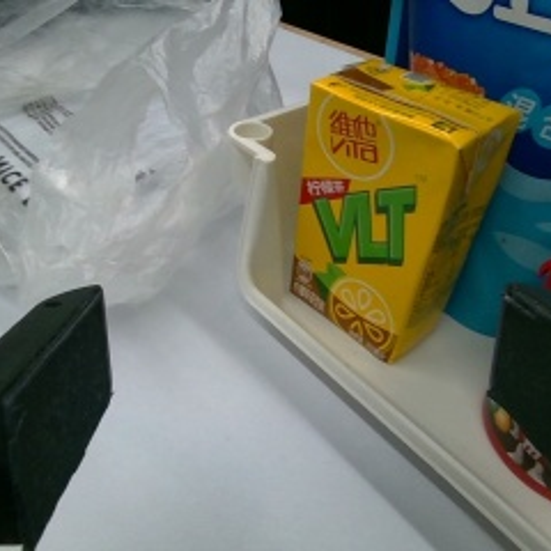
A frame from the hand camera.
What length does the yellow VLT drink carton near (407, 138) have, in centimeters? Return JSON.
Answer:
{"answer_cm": 11.0}
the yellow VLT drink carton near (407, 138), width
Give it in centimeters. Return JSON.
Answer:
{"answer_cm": 7.2}
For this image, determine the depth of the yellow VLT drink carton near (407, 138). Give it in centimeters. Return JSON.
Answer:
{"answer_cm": 16.6}
